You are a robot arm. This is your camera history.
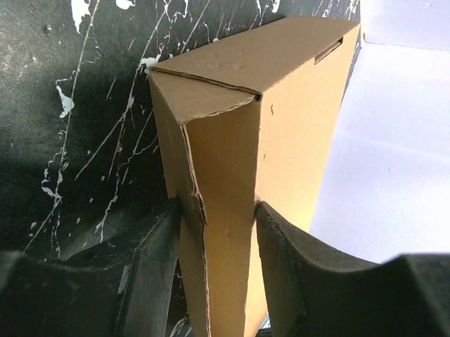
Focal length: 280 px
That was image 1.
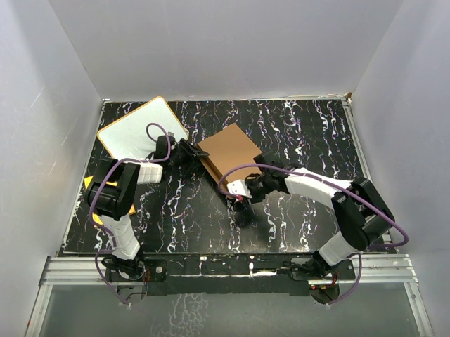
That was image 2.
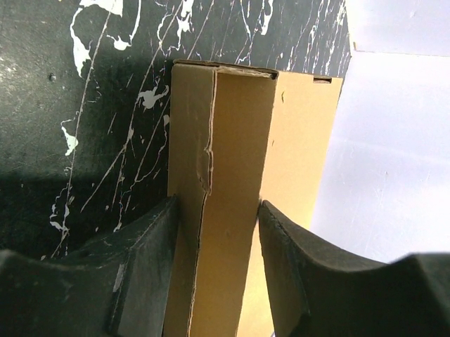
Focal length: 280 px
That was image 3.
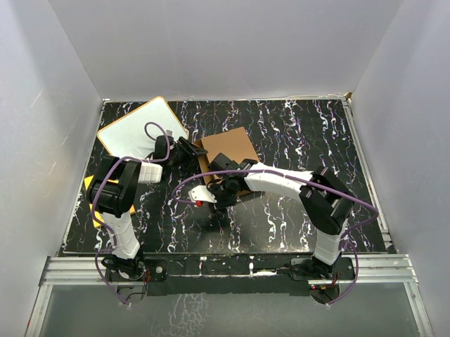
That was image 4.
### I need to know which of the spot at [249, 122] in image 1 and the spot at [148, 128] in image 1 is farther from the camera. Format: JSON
{"estimate": "spot at [148, 128] in image 1"}

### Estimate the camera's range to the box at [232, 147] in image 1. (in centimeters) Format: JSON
{"estimate_cm": 12.4}

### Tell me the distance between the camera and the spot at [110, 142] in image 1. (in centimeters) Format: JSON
{"estimate_cm": 12.6}

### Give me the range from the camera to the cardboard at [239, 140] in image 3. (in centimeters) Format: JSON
{"estimate_cm": 13.1}

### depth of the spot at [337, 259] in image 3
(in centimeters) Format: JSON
{"estimate_cm": 7.0}

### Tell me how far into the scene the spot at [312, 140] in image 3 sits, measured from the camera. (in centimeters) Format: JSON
{"estimate_cm": 19.7}

